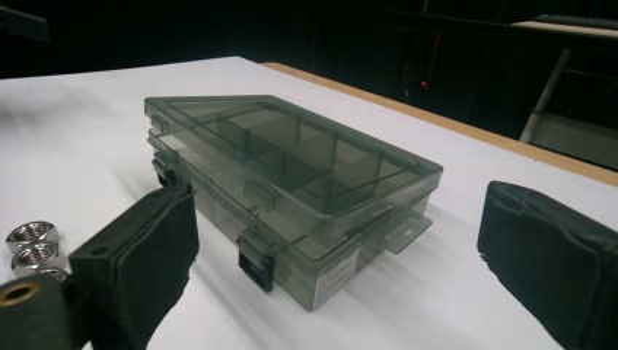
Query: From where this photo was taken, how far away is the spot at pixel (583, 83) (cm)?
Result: 131.1 cm
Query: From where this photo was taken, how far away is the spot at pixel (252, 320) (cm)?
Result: 16.7 cm
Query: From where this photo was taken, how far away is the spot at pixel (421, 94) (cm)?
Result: 197.9 cm
